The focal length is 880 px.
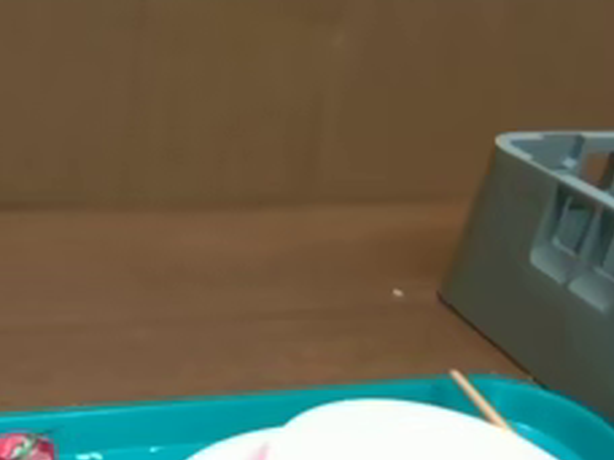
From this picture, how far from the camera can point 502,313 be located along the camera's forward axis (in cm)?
54.2

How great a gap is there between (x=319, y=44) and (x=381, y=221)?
0.139 meters

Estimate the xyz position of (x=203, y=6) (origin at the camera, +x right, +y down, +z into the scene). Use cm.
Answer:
(-7.1, -14.9, 60.1)

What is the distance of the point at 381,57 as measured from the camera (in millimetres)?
675

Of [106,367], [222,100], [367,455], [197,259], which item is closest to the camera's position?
[367,455]

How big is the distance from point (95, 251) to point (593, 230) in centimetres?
28.5

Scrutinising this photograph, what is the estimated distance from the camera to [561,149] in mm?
596

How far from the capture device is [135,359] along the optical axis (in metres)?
0.452

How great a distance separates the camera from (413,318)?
552 millimetres

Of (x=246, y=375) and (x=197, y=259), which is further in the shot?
(x=197, y=259)

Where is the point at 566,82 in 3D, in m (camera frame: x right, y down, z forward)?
(0.191, -0.111, 0.752)

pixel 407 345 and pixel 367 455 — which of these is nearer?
pixel 367 455

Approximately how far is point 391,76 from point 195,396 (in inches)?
13.33

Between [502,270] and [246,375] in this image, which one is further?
[502,270]

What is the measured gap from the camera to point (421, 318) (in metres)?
0.554

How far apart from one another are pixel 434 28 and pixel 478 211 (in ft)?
0.572

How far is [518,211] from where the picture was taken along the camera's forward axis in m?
0.542

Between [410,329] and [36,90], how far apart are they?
0.939ft

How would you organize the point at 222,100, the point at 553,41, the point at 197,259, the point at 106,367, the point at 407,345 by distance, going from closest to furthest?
the point at 106,367, the point at 407,345, the point at 197,259, the point at 222,100, the point at 553,41

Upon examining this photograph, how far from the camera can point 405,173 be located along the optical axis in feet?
2.387

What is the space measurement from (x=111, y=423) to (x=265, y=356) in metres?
0.118

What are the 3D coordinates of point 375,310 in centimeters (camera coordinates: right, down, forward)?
(3.9, 5.0, 55.4)

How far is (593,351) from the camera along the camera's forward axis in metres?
0.485
